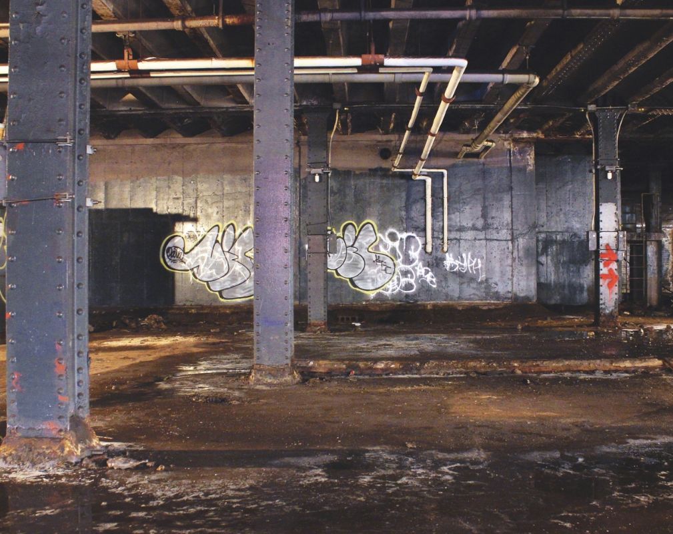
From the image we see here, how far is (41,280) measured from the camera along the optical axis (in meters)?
4.21

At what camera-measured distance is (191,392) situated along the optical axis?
6680mm

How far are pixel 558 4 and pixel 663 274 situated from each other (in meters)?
15.3

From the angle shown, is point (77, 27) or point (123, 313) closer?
point (77, 27)

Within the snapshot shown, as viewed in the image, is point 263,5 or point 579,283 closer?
point 263,5

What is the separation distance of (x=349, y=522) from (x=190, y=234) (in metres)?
14.3

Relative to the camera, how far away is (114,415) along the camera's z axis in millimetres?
5645

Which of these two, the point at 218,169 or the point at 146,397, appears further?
the point at 218,169

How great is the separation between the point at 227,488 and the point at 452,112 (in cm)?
1299

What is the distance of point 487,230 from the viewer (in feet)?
54.0

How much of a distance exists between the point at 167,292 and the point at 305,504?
46.1ft

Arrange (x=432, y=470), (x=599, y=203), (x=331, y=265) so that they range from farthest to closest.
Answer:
(x=331, y=265) > (x=599, y=203) > (x=432, y=470)

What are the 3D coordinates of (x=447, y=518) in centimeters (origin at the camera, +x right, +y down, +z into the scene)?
(67, 152, 321)

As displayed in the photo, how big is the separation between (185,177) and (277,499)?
47.4 ft

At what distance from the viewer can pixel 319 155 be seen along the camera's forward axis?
1341 cm

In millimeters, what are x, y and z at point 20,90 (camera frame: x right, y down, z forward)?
(-2552, -1424, 4289)

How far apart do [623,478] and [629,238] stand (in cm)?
1921

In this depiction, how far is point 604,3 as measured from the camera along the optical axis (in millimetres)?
9625

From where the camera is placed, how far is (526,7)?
9242 millimetres

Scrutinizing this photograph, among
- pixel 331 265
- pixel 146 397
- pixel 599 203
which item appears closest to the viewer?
pixel 146 397

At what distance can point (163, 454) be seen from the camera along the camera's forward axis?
14.4ft

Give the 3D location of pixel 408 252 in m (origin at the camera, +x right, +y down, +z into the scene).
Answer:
(2.22, -0.44, 16.36)

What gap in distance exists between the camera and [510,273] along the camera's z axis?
1648 centimetres
